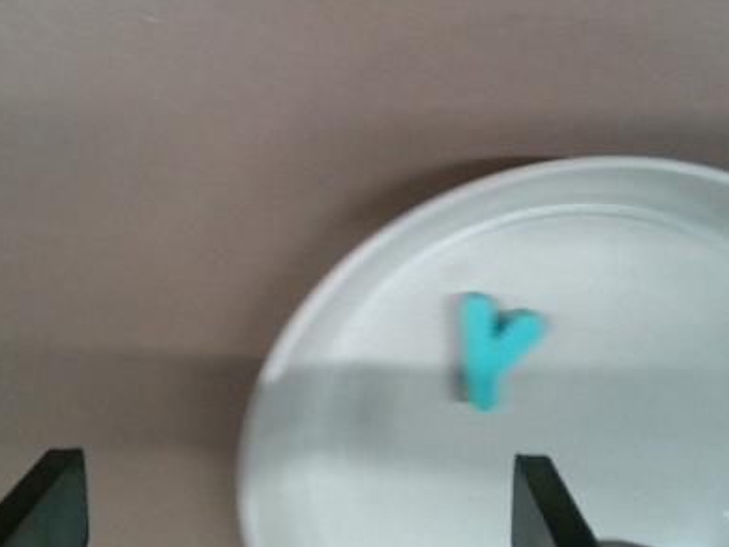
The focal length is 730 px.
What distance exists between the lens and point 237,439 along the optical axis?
0.238 m

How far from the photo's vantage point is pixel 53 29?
0.198 meters

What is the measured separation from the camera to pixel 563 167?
184 millimetres

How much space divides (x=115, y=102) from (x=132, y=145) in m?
0.013

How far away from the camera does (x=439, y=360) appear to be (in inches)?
8.78

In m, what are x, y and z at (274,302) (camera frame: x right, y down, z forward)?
(-0.028, 0.008, 0.223)

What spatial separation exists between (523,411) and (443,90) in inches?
3.98

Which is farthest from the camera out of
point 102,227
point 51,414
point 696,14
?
point 51,414

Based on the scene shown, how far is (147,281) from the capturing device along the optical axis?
22.1cm

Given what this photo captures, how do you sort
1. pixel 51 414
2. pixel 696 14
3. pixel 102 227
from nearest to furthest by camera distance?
pixel 696 14 < pixel 102 227 < pixel 51 414

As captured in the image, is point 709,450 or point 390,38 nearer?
point 390,38

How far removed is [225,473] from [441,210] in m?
0.117

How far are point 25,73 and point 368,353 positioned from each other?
0.423ft

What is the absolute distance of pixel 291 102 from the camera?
20.4 cm

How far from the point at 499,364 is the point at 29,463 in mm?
156

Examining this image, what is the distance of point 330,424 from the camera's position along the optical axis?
22.6 cm

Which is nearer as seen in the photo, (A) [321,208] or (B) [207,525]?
(A) [321,208]

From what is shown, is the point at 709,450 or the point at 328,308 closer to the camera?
the point at 328,308

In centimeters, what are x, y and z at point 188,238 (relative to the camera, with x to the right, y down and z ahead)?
(-5.3, -1.1, 21.7)

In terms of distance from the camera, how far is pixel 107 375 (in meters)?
0.231

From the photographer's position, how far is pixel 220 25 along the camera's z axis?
197 mm

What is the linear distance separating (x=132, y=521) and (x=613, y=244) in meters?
0.179

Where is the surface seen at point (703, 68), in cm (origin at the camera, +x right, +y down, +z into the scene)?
(9.5, -5.8, 20.0)
